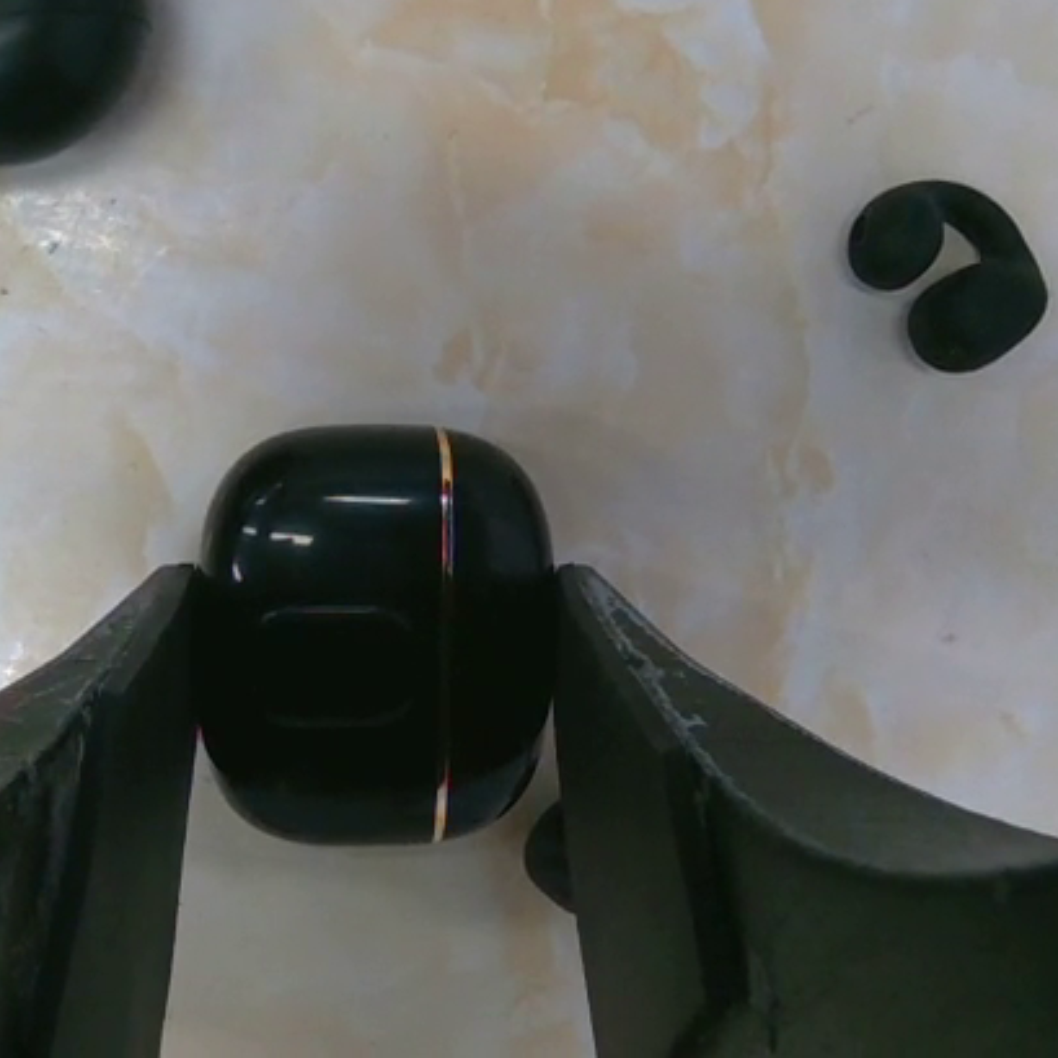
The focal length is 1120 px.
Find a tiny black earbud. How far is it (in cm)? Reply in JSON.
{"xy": [971, 319], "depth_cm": 14.8}
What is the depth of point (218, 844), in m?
0.16
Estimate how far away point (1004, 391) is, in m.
0.16
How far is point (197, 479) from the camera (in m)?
0.15
